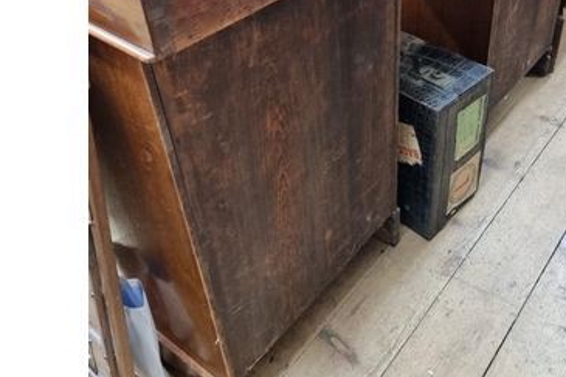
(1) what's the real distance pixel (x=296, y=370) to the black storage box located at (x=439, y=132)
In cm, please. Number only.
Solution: 55
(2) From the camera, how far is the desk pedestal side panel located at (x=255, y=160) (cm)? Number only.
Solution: 145
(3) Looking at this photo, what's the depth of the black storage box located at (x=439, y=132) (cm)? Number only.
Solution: 186
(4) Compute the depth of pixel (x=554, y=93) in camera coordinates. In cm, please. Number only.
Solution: 259
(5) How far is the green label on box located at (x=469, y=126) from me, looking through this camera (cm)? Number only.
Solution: 196
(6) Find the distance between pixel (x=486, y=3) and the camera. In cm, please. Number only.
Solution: 205
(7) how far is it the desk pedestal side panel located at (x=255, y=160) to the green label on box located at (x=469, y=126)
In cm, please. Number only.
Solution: 64
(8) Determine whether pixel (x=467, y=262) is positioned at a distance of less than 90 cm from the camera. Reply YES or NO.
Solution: NO
